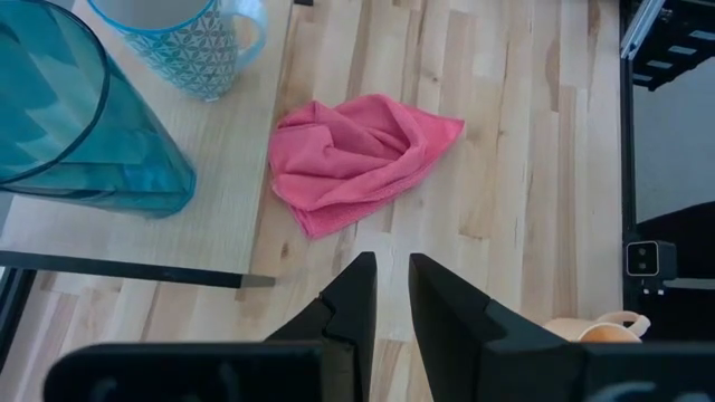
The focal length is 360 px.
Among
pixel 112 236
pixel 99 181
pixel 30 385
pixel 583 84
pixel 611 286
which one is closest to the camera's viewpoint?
pixel 99 181

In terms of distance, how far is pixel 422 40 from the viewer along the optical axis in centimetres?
52.8

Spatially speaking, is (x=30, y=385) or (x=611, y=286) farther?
(x=611, y=286)

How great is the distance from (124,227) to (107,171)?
0.133 m

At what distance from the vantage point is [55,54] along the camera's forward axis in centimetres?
17.7

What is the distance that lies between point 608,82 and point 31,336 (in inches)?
32.70

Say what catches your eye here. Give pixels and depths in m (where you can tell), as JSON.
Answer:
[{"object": "white mug", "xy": [183, 45], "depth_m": 0.242}, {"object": "orange mug", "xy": [604, 327], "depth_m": 0.379}, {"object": "crumpled pink cloth", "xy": [358, 162], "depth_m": 0.450}, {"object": "teal tumbler", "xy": [77, 123]}]

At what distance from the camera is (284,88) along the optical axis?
49.3 cm

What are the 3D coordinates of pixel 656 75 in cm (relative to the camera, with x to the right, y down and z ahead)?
(46.6, -20.4, 56.4)

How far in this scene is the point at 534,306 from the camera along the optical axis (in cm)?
46.4

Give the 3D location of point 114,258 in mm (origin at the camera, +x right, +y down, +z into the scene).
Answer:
(-197, 43, 288)

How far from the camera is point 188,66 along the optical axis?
266 mm

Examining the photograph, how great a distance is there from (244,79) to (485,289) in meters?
0.373

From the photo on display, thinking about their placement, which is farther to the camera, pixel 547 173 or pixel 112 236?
pixel 547 173

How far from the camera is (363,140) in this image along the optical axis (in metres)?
0.465

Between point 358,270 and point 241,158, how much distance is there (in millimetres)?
256

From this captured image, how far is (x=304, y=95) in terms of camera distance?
49.3cm

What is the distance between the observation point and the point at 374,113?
1.582 ft
